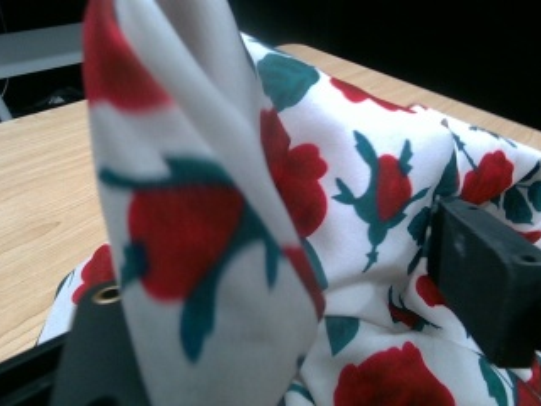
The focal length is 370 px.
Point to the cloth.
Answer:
(191, 210)

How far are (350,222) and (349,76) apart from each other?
366 millimetres

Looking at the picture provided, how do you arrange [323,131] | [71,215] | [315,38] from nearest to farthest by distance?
[323,131]
[71,215]
[315,38]

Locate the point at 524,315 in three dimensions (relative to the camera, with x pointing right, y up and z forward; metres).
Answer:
(0.048, -0.021, 0.066)

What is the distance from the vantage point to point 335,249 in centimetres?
8.7

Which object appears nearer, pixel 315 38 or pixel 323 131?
pixel 323 131

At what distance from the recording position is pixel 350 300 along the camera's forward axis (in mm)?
90

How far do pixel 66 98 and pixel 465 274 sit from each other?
80.58 inches

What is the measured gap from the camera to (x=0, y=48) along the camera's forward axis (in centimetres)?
137.0

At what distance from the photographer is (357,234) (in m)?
0.088

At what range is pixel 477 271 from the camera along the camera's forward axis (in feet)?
0.246

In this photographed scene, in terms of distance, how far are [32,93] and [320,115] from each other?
6.773 feet

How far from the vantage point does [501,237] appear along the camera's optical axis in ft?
0.245

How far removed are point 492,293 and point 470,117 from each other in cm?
32.0

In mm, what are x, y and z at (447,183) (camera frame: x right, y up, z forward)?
(46, 5, 93)

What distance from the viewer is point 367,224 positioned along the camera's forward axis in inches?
3.45

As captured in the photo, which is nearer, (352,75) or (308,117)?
(308,117)

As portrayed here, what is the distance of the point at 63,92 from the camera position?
1.832 m
